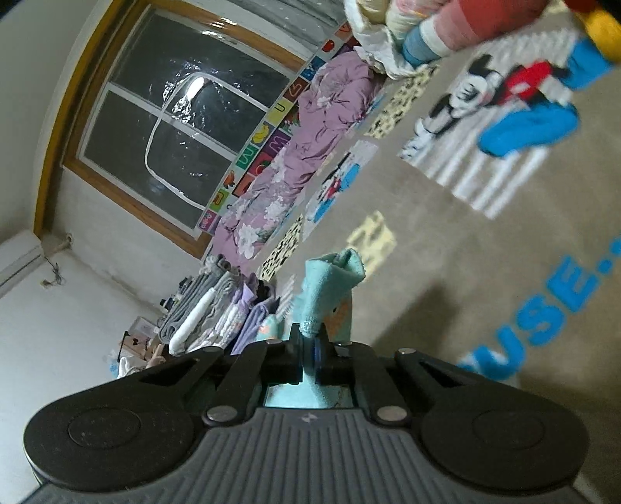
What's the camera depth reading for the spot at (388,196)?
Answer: 0.401 m.
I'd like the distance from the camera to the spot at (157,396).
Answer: 0.060 m.
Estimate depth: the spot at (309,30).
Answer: 1.307 m.
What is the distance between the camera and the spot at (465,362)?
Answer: 0.148 m.
